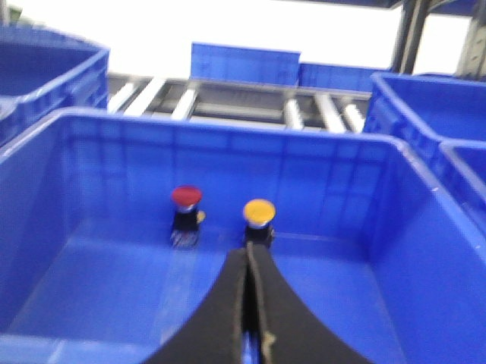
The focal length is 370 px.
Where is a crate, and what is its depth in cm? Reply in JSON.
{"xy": [215, 62], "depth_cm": 126.4}
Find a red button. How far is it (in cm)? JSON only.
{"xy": [184, 195], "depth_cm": 45.7}
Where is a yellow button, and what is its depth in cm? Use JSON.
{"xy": [259, 211], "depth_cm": 43.9}
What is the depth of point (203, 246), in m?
0.49
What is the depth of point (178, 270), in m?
0.45
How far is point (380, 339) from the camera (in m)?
0.39
